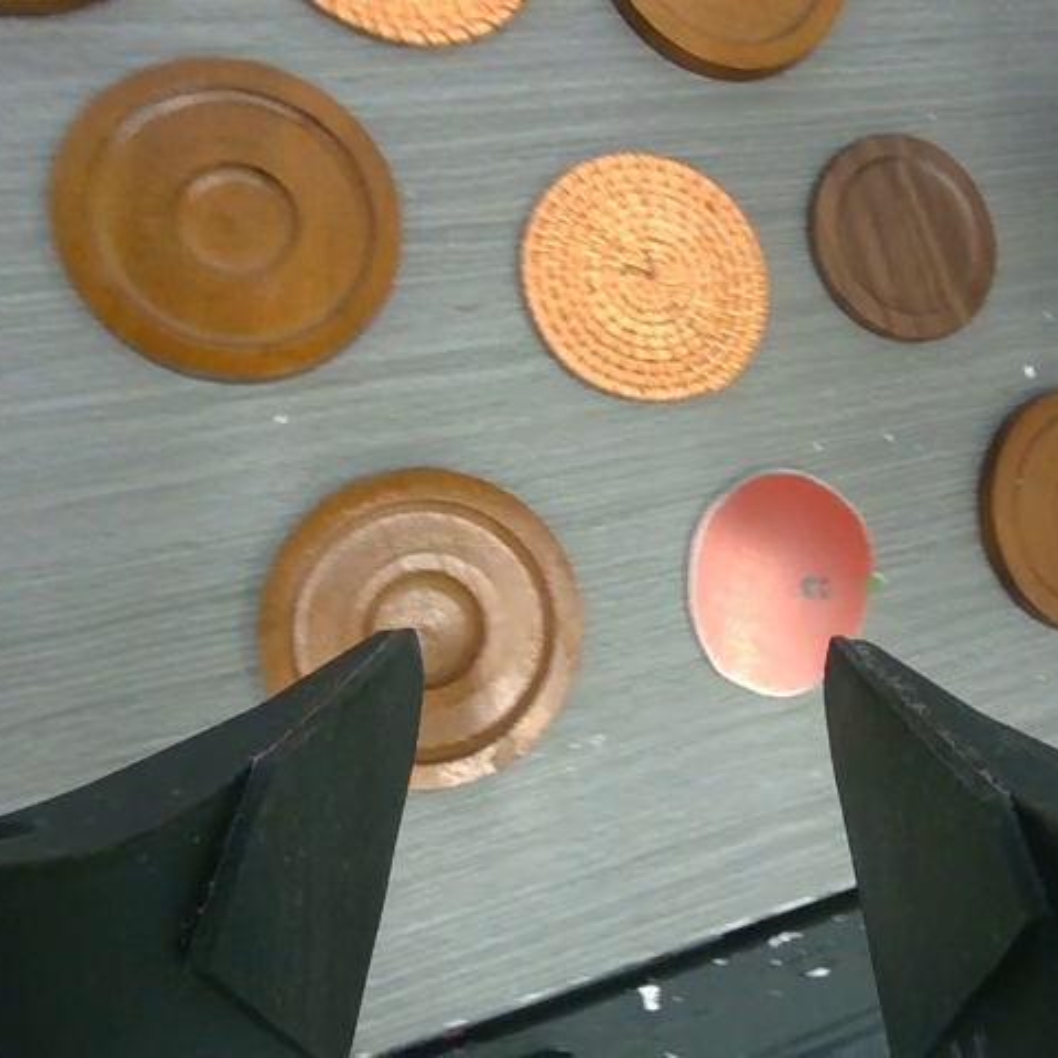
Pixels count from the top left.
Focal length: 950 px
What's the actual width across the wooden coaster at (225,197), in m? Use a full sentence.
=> A grasp on the wooden coaster at (225,197) requires a jaw opening of about 0.108 m.
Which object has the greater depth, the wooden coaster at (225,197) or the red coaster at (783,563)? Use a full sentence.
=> In this photo, of the wooden coaster at (225,197) and the red coaster at (783,563), the more distant one is the red coaster.
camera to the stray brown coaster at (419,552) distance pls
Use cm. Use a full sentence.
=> The distance between the lens and the stray brown coaster at (419,552) is 32.7 cm.
